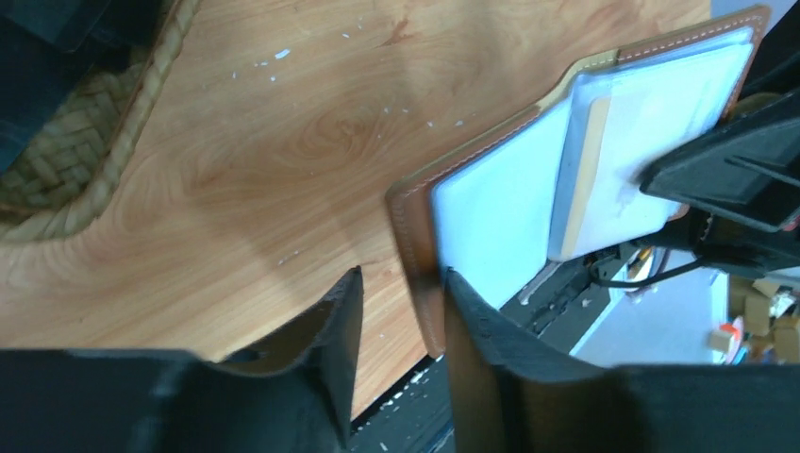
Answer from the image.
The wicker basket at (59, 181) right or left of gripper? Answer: left
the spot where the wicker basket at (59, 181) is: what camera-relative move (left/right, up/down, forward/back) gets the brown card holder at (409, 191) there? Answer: left 13.2 centimetres, up 0.7 centimetres, forward 3.0 centimetres
